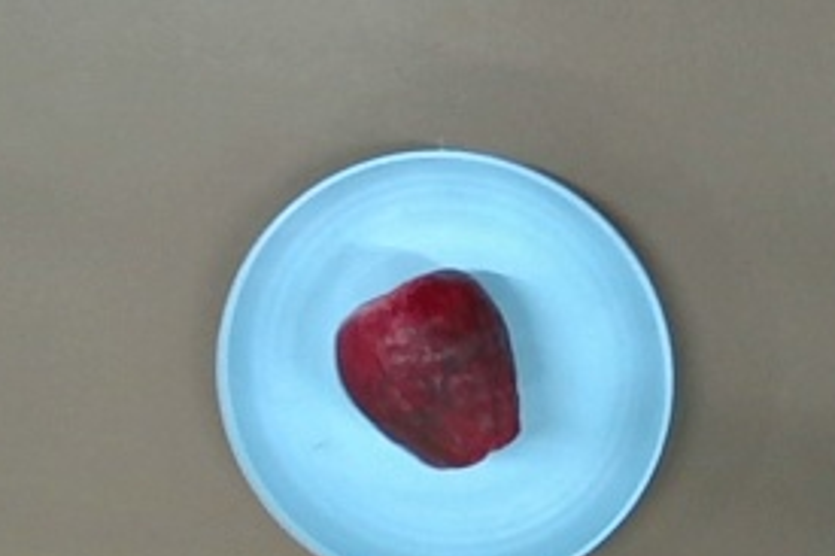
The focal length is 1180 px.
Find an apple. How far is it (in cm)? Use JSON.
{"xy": [432, 366], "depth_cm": 46.5}
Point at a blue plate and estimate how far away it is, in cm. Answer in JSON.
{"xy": [305, 481], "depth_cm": 54.0}
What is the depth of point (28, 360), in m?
0.57
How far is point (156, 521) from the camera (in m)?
0.57
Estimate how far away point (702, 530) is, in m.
0.53
